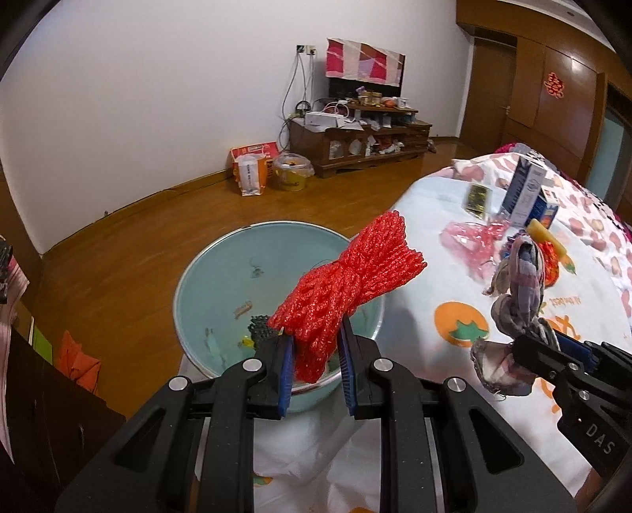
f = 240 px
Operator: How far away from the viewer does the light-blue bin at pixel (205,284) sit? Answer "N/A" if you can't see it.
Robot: About 0.9 ft
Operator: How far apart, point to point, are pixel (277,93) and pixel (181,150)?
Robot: About 2.8 ft
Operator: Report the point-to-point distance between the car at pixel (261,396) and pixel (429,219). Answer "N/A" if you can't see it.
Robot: N/A
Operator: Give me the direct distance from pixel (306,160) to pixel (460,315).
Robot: About 5.2 ft
